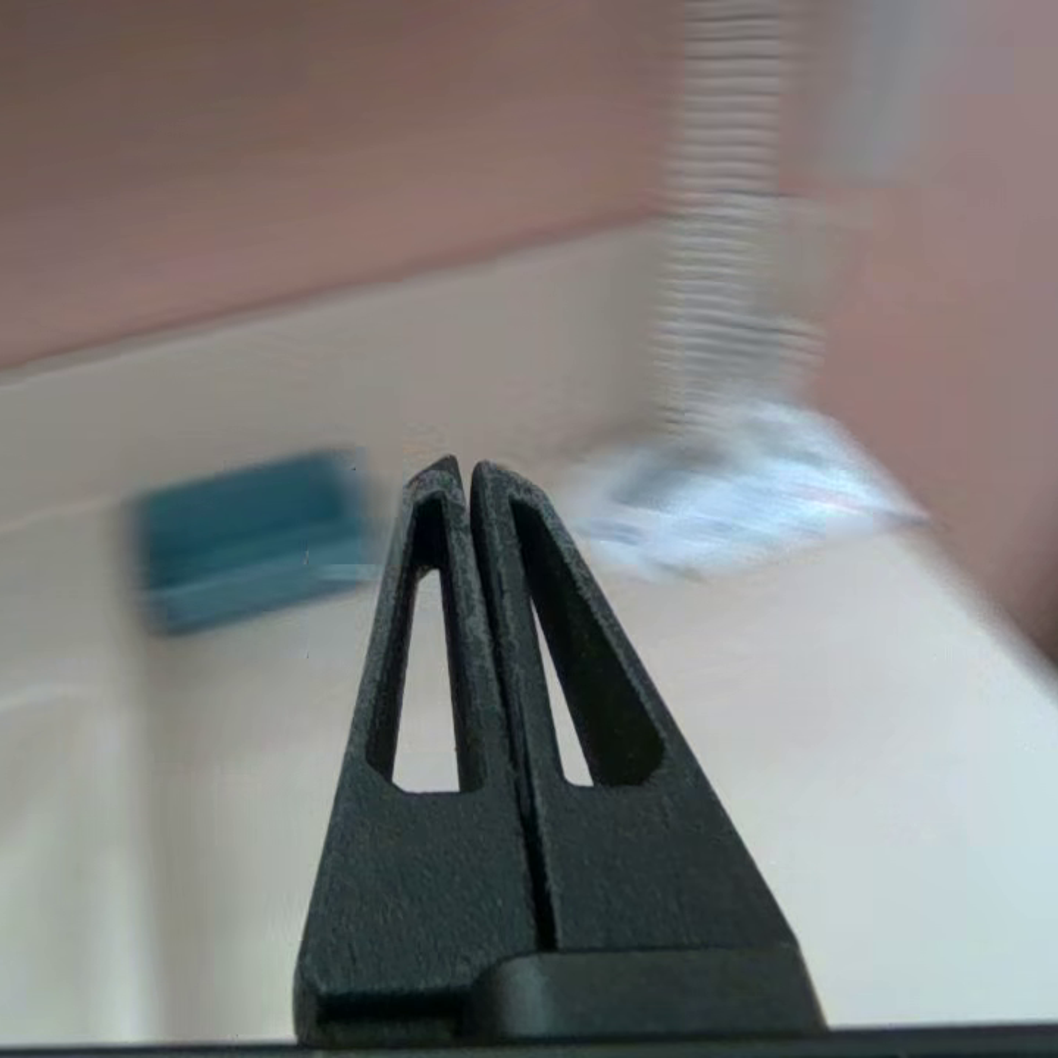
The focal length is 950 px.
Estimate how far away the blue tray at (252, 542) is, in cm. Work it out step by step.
Physical size ≈ 7.6 cm
Edge pixels: (235, 470), (269, 612)
Apparent size = √((269 - 235)² + (612 - 470)²) = 146 px
Distance = focal length × physical size / apparent size = 950 × 7.6 / 146 = 49.5 cm
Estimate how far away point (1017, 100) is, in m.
0.500
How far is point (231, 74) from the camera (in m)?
0.385
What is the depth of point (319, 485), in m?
0.512
